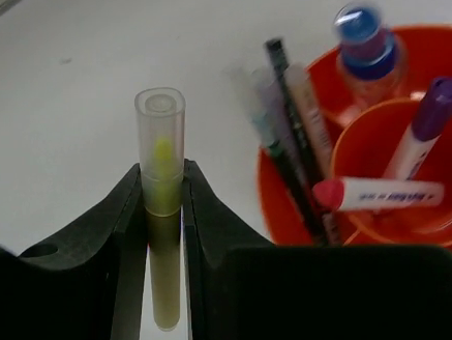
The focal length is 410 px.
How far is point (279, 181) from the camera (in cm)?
23.0
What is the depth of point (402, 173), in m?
0.196
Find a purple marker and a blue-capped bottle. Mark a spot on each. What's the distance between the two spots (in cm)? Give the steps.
Purple marker: pixel (444, 94), depth: about 15.0 cm
Blue-capped bottle: pixel (372, 53), depth: about 16.1 cm
Difference across the image: about 2.7 cm
Depth difference = 16.1 - 15.0 = 1.1 cm
Straight-line distance = sqrt(difference across the image^2 + depth difference^2) = sqrt(2.7^2 + 1.1^2) = 2.9 cm
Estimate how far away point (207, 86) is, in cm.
36.1
